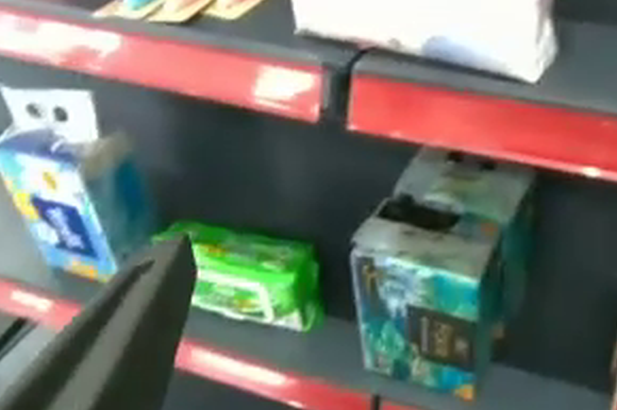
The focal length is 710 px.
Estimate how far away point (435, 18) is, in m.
0.482
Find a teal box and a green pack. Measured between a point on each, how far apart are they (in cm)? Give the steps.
Teal box: pixel (75, 181), depth: about 75.7 cm
Green pack: pixel (254, 270), depth: about 77.0 cm
Gap across the image: about 21.3 cm
Depth gap = 77.0 - 75.7 = 1.3 cm
Straight-line distance = sqrt(gap across the image^2 + depth gap^2) = sqrt(21.3^2 + 1.3^2) = 21.3 cm
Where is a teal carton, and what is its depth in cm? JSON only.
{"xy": [439, 245], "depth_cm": 66.6}
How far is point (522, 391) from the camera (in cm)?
76.8
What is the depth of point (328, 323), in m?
0.829
